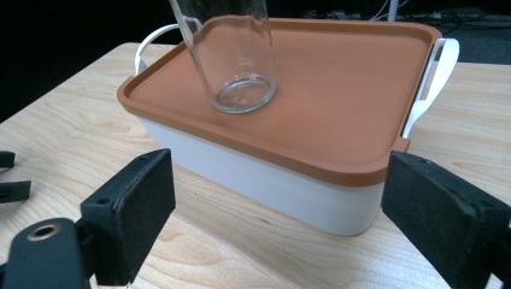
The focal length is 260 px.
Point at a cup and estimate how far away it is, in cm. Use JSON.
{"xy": [224, 25], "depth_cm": 15.8}
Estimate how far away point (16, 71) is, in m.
0.969
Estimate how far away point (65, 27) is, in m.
1.042
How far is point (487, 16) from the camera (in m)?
1.494
